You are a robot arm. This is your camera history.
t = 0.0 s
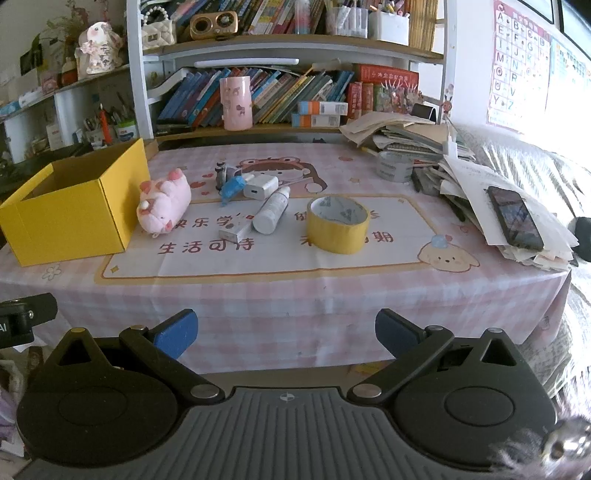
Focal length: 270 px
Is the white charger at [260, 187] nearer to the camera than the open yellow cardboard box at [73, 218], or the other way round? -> The nearer one is the open yellow cardboard box.
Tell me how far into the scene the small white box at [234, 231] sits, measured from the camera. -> Its depth is about 14 inches.
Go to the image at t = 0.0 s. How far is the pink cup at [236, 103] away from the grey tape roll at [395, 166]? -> About 19 inches apart.
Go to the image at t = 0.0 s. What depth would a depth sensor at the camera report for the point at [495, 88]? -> 33 inches.
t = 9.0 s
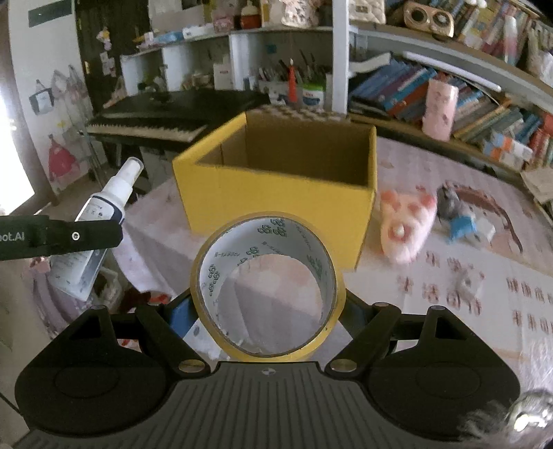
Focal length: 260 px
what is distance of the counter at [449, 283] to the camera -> 11 inches from the camera.
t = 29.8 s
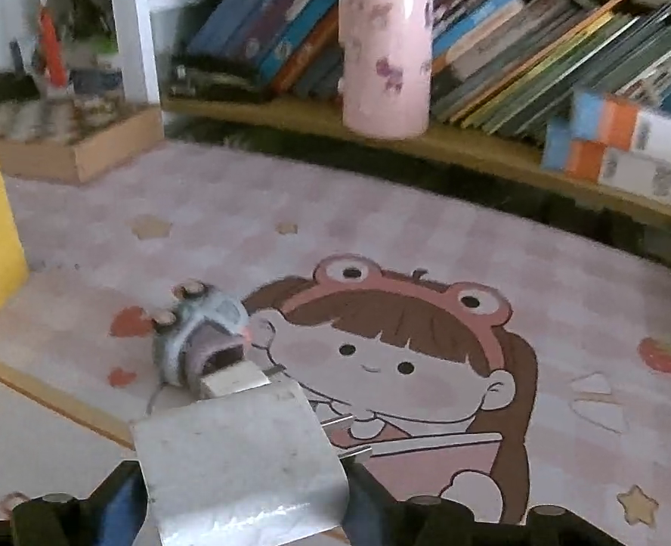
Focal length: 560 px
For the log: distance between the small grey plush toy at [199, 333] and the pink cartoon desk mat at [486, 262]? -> They're about 10 inches apart.
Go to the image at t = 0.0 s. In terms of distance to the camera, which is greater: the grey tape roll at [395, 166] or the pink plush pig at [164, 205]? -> the grey tape roll
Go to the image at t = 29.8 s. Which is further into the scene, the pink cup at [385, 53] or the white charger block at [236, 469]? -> The pink cup is further.
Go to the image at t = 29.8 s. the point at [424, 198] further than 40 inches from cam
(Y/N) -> N
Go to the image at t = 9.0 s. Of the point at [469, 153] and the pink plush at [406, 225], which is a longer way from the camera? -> the point at [469, 153]
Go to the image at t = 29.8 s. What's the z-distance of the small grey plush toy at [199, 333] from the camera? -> Roughly 11 inches from the viewpoint.
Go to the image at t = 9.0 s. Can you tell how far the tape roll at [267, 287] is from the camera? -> Around 12 inches.
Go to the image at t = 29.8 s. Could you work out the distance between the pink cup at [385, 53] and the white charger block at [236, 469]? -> Roughly 18 inches.
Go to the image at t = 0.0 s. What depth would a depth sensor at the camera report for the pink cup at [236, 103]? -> Looks like 28 inches.
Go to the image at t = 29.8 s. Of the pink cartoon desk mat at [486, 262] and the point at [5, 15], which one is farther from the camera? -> My answer is the point at [5, 15].
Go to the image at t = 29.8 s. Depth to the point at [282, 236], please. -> Its depth is about 18 inches.
